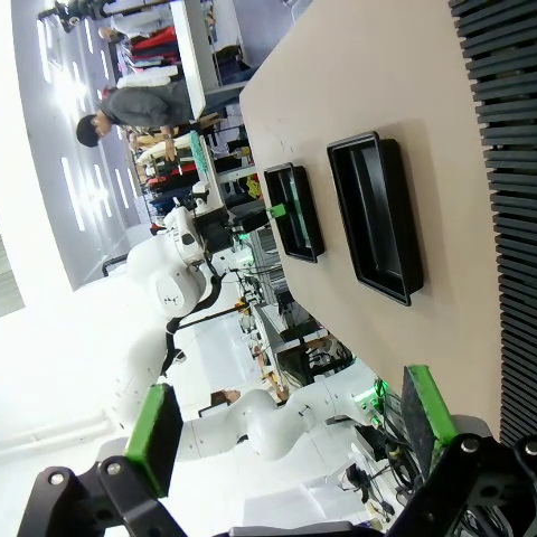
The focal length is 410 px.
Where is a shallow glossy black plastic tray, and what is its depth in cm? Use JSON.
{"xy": [286, 181], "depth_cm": 78.5}
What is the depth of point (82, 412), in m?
3.829
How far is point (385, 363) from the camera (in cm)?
63.7
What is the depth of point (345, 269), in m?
0.683
